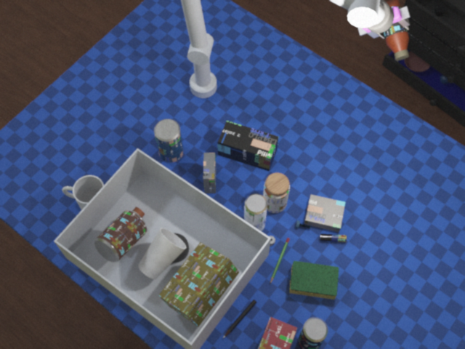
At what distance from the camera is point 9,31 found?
9.045 ft

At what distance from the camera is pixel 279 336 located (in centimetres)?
140.3

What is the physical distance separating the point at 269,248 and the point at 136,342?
828mm

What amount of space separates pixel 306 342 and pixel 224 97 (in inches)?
28.53

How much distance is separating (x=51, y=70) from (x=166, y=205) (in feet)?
4.288

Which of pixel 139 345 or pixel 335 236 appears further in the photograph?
pixel 139 345

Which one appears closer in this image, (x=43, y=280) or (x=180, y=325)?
(x=180, y=325)

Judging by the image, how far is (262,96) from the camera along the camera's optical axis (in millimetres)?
1769

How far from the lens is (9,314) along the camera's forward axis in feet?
7.253

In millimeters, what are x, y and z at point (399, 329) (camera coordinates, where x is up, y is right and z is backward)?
(-364, 393, -1483)

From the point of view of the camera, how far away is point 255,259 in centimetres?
143.5

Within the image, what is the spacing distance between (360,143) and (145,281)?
2.214 ft

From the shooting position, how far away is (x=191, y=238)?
1581mm

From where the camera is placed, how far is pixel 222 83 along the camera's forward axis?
70.39 inches

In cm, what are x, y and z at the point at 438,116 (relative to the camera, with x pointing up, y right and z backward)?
(23.4, 83.5, -256.1)

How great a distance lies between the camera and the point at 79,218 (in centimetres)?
149.3

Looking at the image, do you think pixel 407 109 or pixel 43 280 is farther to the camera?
pixel 407 109
